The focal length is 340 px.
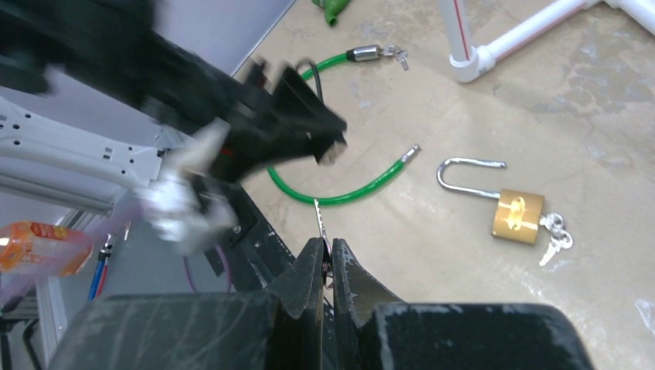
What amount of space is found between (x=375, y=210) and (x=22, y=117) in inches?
17.60

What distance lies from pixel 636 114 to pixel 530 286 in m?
0.222

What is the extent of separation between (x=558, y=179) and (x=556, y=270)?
10.3 cm

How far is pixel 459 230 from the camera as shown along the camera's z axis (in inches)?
16.27

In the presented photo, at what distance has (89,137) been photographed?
0.431 m

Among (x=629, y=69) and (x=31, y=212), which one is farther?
(x=31, y=212)

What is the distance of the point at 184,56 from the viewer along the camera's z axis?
0.232 m

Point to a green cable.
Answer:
(341, 196)

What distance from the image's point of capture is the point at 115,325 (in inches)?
1.23

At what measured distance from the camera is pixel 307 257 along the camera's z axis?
113 mm

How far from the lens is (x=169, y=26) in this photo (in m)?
0.659

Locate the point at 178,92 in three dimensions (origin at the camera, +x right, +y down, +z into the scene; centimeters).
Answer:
(-10.6, -6.6, 22.7)

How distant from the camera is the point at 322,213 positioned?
1.688 ft

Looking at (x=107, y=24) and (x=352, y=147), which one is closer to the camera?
(x=107, y=24)

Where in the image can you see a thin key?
(321, 227)

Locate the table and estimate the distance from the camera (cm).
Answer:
[619,154], 36.0 cm

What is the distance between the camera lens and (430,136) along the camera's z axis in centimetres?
46.9

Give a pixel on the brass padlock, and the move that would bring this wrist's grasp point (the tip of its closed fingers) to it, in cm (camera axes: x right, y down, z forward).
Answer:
(518, 216), offset (20.9, 0.5, 22.4)

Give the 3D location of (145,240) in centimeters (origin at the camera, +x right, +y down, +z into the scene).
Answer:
(-38.5, 10.5, 68.1)

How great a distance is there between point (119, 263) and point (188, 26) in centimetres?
51.3

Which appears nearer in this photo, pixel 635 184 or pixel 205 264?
pixel 635 184
